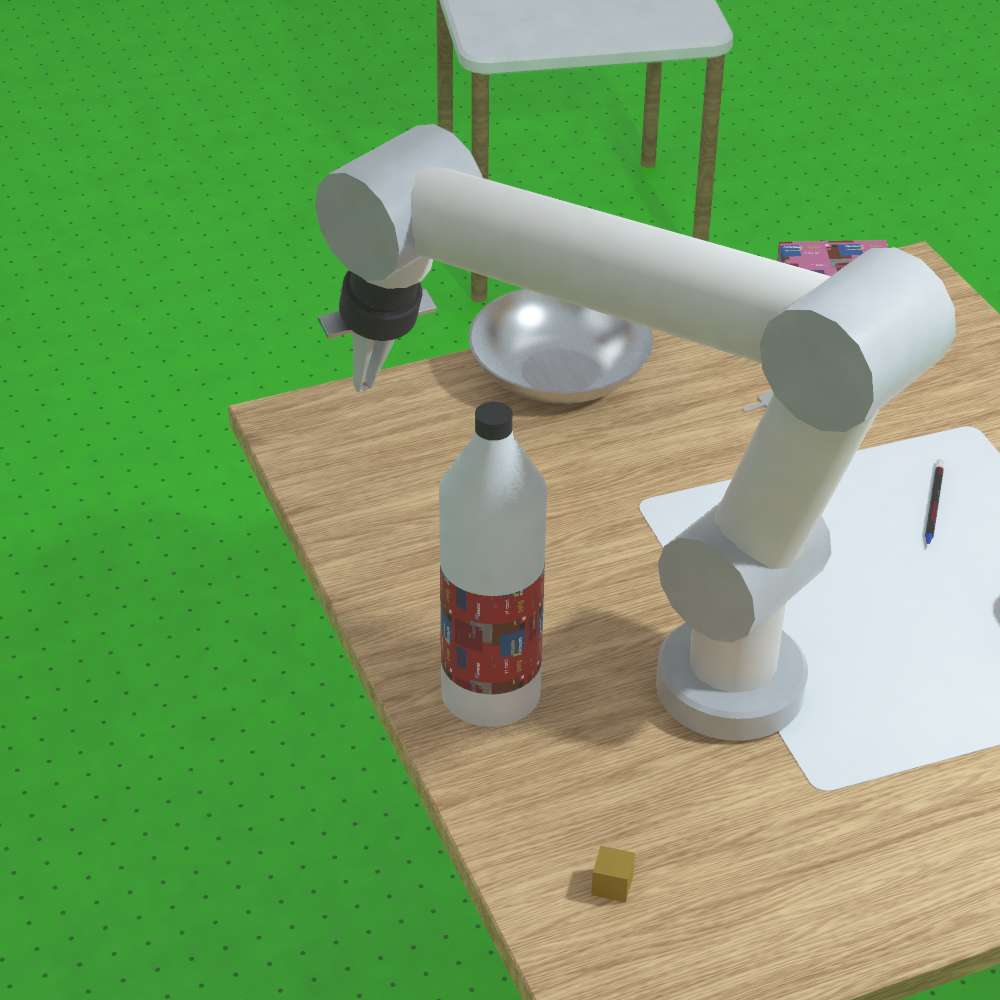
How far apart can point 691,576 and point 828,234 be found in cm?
210.5

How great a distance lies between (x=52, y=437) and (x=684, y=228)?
119.1 centimetres

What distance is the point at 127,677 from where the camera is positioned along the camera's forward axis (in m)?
2.865

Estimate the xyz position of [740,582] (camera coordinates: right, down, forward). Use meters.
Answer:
(0.194, 0.067, 1.694)

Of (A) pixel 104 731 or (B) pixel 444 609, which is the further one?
(A) pixel 104 731

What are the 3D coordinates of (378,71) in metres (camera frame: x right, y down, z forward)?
(-0.241, -0.848, 4.157)

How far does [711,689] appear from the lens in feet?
5.945

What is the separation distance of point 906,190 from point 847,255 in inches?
63.94

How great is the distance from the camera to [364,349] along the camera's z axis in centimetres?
194.4

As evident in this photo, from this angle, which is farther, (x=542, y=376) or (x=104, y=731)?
(x=104, y=731)

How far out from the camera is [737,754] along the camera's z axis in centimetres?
180.4

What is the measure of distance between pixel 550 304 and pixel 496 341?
79mm

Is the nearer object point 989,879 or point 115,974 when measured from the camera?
point 989,879

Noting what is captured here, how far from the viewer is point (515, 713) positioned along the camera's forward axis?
1.823m

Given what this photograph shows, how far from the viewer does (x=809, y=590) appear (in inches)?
77.21

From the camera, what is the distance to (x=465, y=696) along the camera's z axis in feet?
5.938

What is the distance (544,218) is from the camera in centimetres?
168.3
